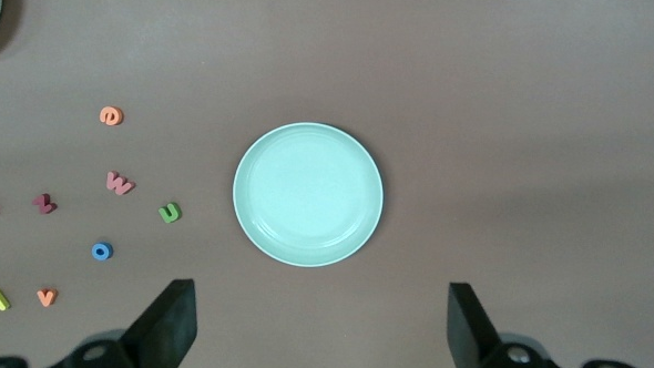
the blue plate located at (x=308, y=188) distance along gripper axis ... 42.1 cm
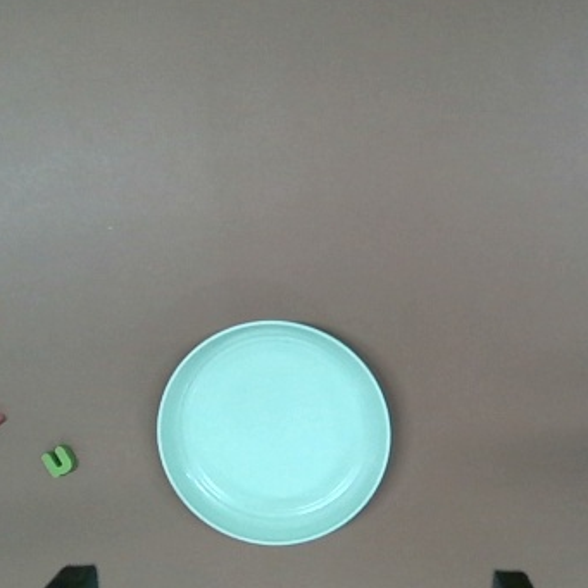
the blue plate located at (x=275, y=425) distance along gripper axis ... 42.1 cm
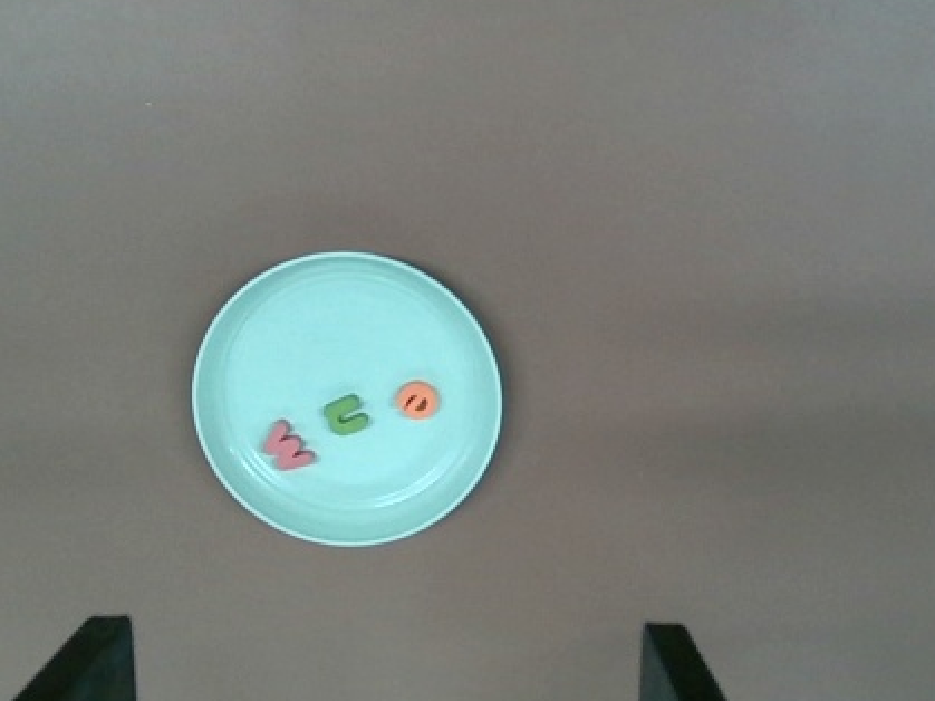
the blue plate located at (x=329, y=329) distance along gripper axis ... 40.5 cm
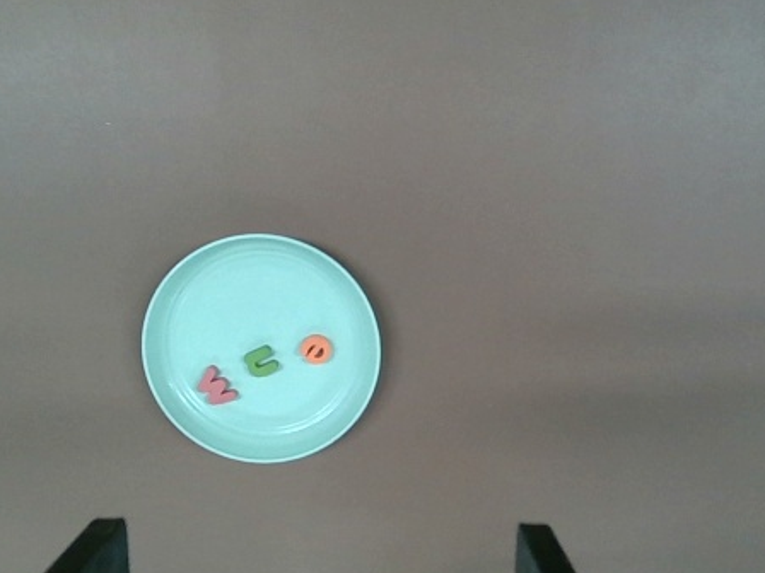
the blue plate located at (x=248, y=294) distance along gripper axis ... 40.3 cm
